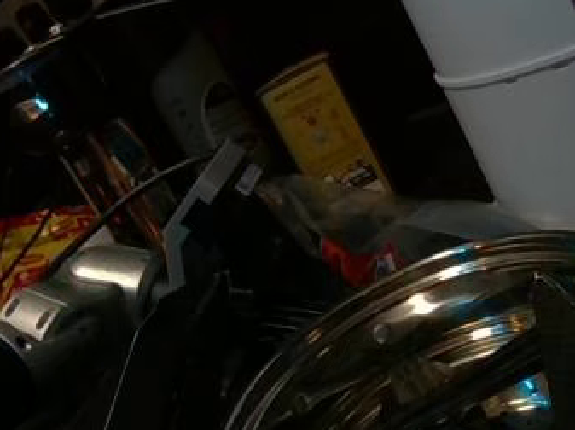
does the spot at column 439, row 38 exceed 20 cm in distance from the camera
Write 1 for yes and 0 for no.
1

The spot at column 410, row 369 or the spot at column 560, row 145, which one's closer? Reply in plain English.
I'd say the spot at column 410, row 369.

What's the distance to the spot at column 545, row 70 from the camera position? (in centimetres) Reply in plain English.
Roughly 33.0 cm from the viewpoint.

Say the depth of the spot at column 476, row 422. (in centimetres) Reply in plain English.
Around 23.4 cm.

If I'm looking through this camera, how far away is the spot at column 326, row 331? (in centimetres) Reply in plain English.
It's 30.9 cm away.

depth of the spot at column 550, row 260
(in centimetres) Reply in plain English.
It's about 28.0 cm away.

